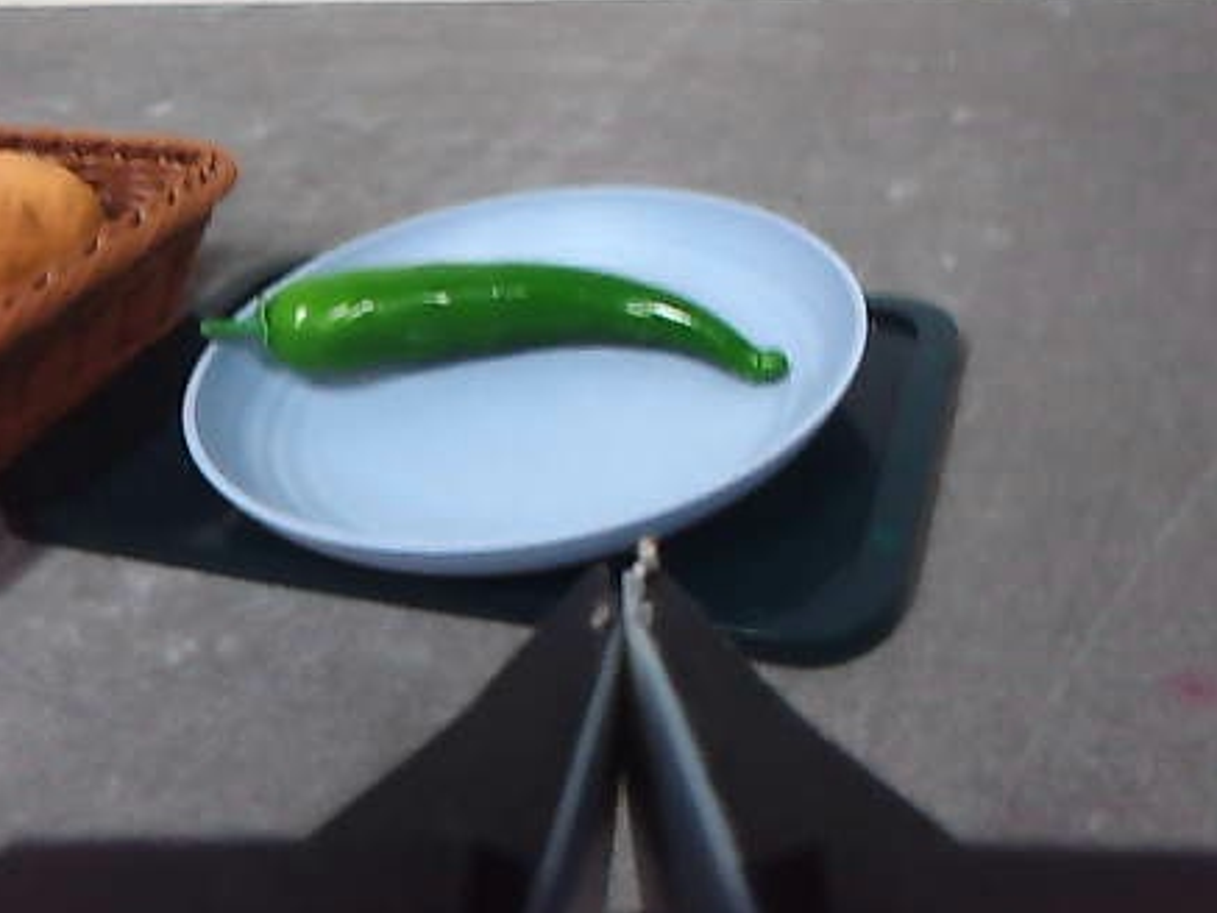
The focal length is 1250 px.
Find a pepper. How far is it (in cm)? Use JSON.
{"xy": [343, 321], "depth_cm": 38.5}
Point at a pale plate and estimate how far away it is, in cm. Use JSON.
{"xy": [524, 460], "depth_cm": 36.2}
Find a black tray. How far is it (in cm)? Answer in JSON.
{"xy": [803, 569], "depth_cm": 31.4}
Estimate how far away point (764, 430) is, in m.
0.354
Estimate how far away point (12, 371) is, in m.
0.361
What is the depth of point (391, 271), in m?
0.397
